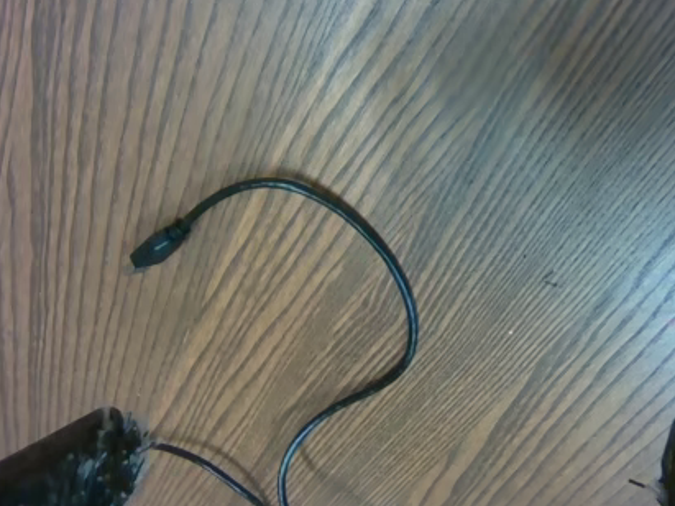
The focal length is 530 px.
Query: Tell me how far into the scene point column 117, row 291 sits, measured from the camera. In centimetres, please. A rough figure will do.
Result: 32 centimetres
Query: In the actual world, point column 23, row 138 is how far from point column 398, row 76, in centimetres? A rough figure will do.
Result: 20 centimetres
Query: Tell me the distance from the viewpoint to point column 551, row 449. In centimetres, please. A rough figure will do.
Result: 29 centimetres
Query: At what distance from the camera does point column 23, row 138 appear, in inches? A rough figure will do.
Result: 11 inches
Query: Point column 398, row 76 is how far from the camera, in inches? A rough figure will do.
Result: 9 inches
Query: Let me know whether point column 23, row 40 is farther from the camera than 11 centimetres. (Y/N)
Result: Y
